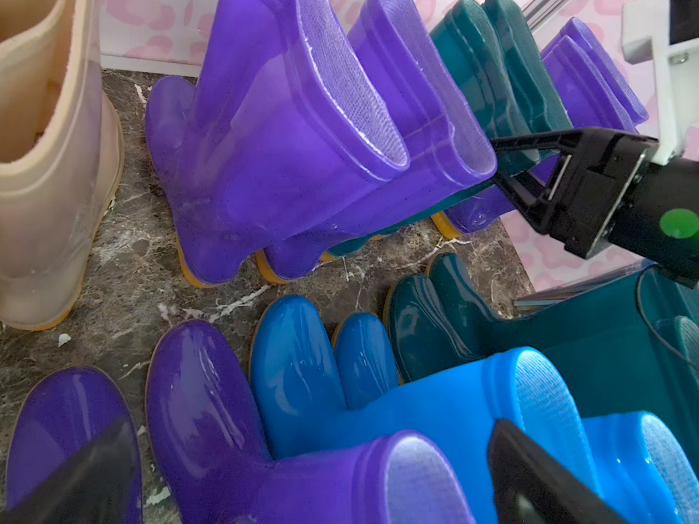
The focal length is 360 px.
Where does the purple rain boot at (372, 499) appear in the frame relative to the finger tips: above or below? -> The purple rain boot at (372, 499) appears below the finger tips in the frame.
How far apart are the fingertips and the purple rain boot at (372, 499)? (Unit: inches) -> Around 2in to the purple rain boot at (372, 499).
